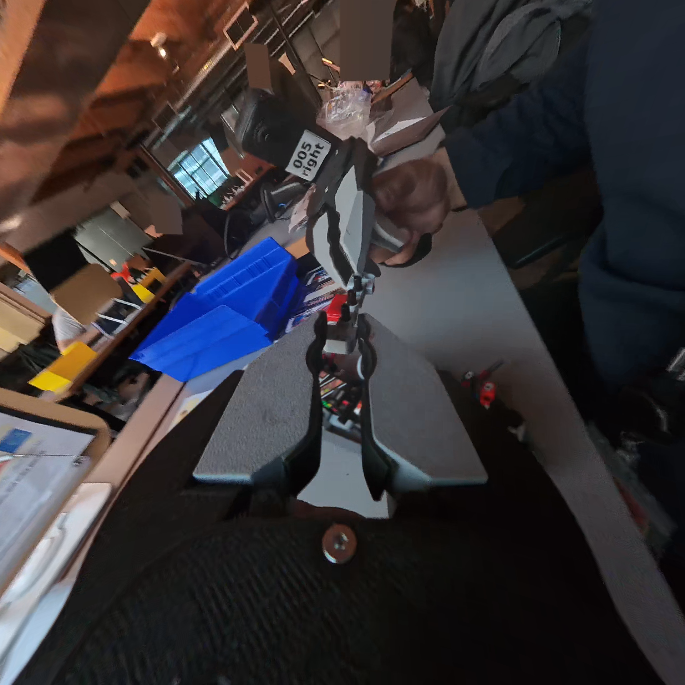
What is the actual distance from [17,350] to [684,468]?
3295mm

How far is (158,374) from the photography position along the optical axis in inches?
85.75

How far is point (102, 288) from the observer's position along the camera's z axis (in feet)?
5.61

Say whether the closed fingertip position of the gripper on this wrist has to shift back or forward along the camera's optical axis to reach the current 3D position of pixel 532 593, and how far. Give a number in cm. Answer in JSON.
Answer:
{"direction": "back", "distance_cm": 10.8}

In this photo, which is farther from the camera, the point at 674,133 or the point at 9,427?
the point at 9,427

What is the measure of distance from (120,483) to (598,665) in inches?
23.41

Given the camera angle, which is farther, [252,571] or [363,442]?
[363,442]

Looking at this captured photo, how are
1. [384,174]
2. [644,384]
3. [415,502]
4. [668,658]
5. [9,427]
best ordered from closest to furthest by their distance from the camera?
1. [415,502]
2. [668,658]
3. [644,384]
4. [384,174]
5. [9,427]

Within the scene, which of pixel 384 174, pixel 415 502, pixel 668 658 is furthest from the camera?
pixel 384 174

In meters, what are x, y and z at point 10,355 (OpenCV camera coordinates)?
(-2.526, 0.102, 2.186)

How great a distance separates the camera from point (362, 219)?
0.20m

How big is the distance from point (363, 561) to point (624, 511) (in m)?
0.16

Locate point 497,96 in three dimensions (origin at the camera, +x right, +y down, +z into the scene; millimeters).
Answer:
(347, -553, 645)

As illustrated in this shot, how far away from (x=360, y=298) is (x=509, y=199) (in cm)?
51.9

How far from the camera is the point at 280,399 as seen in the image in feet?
0.28

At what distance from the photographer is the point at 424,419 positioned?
0.08 m

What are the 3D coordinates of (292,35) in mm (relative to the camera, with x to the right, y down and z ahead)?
(-846, -5181, 4851)

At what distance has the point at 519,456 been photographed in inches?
2.70

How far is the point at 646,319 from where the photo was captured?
0.520 feet

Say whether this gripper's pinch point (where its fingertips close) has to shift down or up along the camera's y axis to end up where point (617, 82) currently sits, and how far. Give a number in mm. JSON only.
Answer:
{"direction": "up", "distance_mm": 114}

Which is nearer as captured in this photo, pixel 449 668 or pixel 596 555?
pixel 449 668

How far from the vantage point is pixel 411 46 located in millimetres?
1913

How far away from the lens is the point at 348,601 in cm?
4.3

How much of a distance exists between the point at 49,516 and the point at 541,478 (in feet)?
1.76

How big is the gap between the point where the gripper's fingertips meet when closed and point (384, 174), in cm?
16.9

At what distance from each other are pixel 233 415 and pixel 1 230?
7595 millimetres

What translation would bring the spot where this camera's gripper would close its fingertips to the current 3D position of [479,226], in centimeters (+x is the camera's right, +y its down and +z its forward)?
(17.0, -12.9, 20.4)
